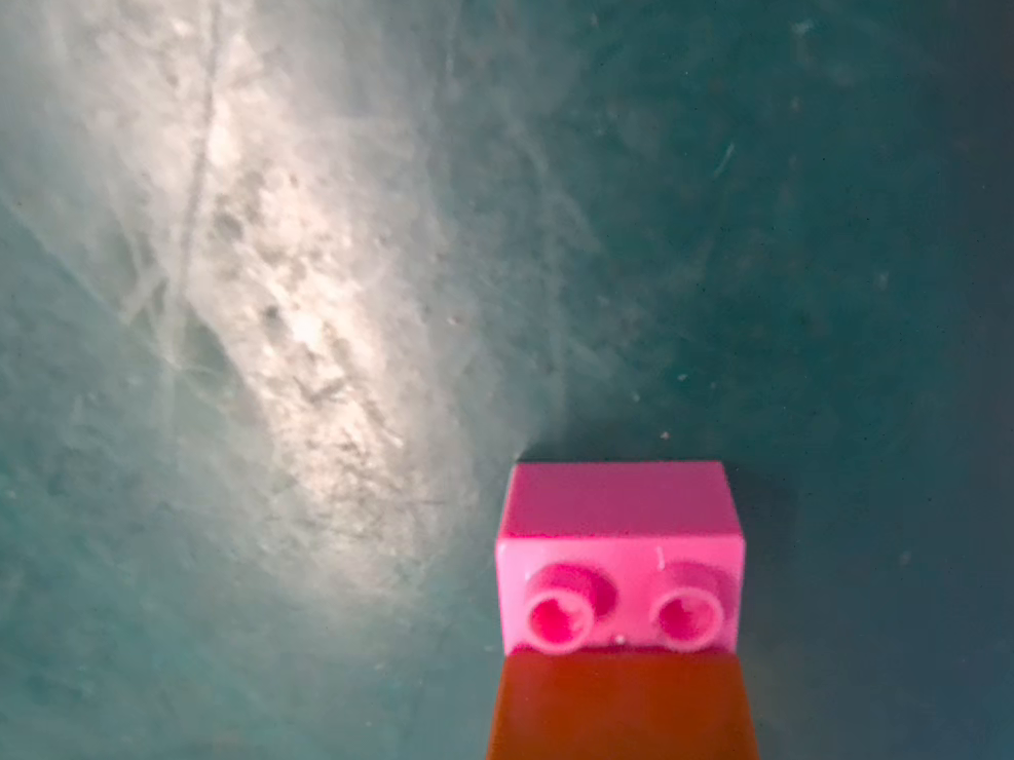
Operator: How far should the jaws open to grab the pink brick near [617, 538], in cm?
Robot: ~3.0 cm
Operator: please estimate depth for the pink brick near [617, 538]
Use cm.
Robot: ~8.5 cm
